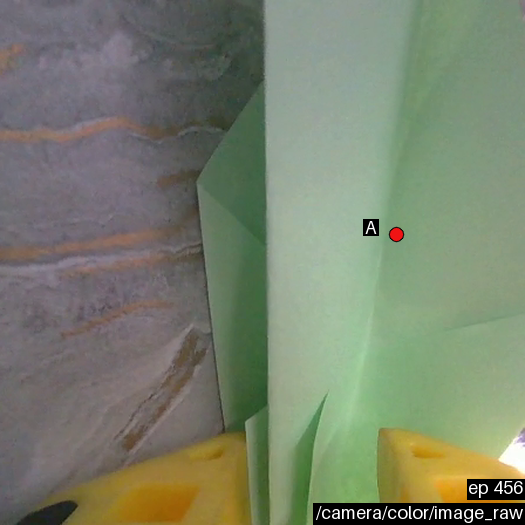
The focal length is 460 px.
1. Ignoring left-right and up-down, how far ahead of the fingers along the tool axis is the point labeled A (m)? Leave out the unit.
0.024
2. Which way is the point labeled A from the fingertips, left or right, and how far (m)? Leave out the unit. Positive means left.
-0.017
